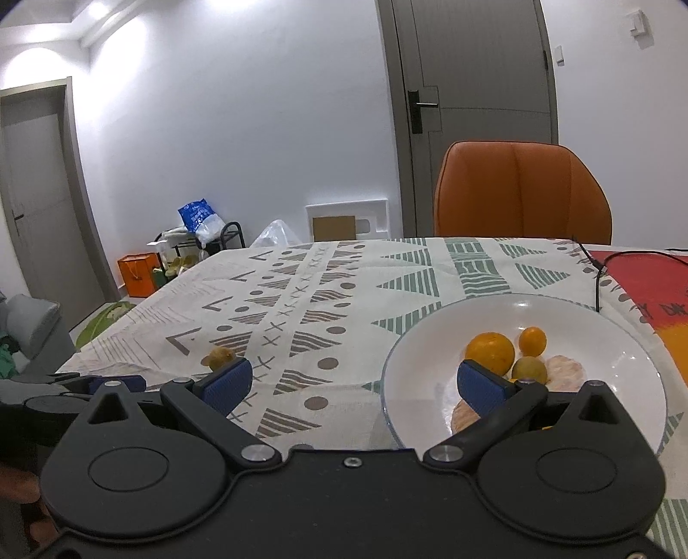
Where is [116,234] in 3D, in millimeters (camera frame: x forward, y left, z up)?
(2191, 2040, 423)

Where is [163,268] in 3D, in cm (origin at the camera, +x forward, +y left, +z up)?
(197.3, 133.1, 11.0)

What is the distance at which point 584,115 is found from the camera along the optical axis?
0.996 m

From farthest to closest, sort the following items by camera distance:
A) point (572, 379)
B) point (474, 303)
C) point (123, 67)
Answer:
point (123, 67) → point (474, 303) → point (572, 379)

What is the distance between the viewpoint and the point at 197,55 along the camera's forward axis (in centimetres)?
145.3

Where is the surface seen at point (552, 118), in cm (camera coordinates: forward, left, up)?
(129.4, -105.6, 87.6)

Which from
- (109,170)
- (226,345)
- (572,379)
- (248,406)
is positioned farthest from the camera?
(109,170)

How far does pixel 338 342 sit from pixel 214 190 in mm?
1908

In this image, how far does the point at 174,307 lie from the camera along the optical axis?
412 mm

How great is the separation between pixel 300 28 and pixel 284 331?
1778mm

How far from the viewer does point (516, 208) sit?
707mm

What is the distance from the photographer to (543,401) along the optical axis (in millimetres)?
74

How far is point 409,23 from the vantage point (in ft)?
4.040

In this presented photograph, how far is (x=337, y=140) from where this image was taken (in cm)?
160.4

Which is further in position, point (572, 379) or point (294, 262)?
point (294, 262)

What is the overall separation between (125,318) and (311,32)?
1700mm

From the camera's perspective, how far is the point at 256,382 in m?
0.267

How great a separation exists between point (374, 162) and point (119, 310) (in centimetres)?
221.2

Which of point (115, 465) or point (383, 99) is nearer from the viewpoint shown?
point (115, 465)

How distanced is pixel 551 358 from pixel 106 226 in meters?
2.969

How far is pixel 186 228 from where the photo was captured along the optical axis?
6.091ft

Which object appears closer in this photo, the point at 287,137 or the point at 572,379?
the point at 572,379

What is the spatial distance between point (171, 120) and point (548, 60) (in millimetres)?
2296
